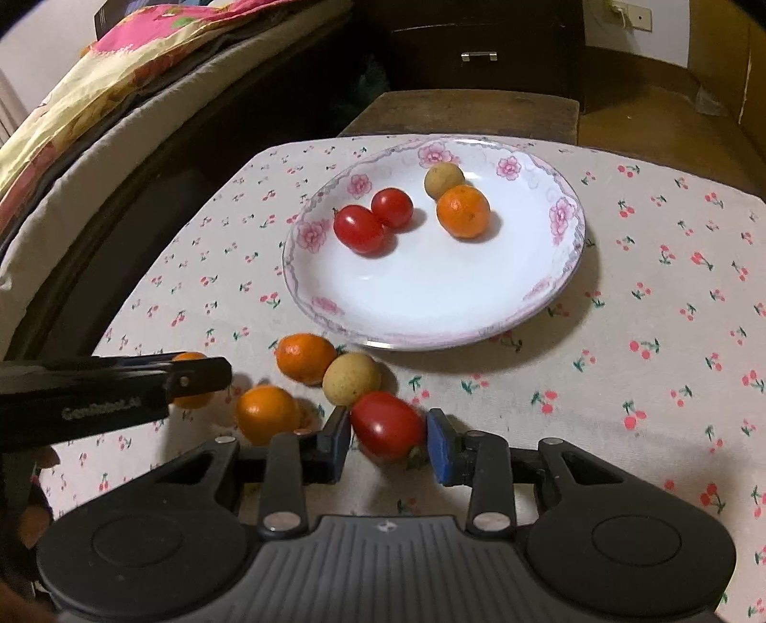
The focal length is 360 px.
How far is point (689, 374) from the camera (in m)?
0.141
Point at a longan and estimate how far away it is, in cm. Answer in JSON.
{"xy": [352, 379], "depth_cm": 17.4}
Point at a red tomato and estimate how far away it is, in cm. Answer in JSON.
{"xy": [388, 424], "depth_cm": 13.5}
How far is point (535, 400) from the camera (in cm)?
16.4
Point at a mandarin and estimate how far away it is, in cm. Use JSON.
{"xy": [307, 358], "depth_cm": 18.3}
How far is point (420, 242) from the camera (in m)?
0.233
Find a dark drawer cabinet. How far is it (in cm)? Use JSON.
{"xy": [479, 53], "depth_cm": 68.6}
